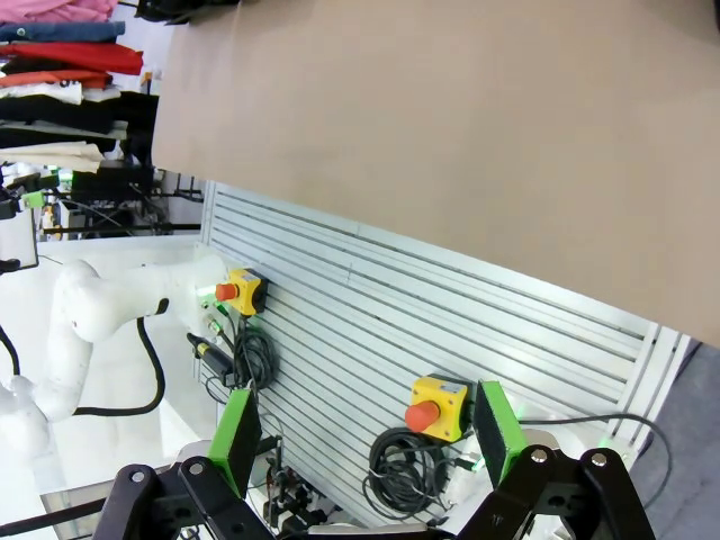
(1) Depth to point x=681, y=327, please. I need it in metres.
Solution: 0.288 metres.
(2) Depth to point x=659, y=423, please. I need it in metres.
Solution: 0.977 metres.
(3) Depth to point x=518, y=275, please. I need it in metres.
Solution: 0.521 metres.
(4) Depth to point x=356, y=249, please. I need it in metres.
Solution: 0.699 metres.
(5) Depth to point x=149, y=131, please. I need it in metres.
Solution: 1.792 metres.
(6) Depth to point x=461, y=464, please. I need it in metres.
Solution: 0.543 metres.
